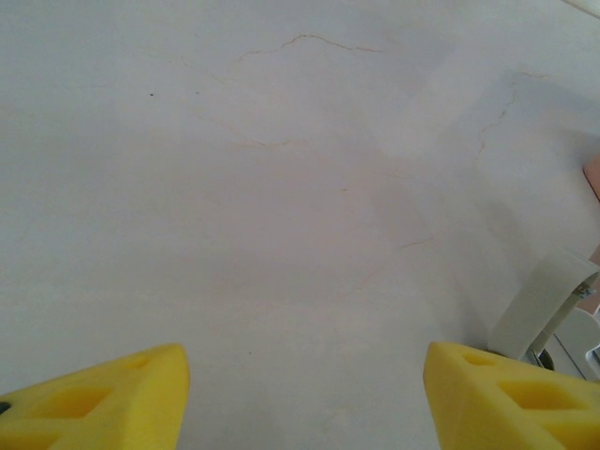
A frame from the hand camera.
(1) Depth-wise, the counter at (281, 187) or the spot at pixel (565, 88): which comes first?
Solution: The closer one is the counter at (281, 187).
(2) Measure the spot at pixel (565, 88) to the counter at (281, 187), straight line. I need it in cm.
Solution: That's roughly 38.3 cm.
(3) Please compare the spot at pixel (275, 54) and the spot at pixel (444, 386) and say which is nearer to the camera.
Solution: The spot at pixel (444, 386) is closer.
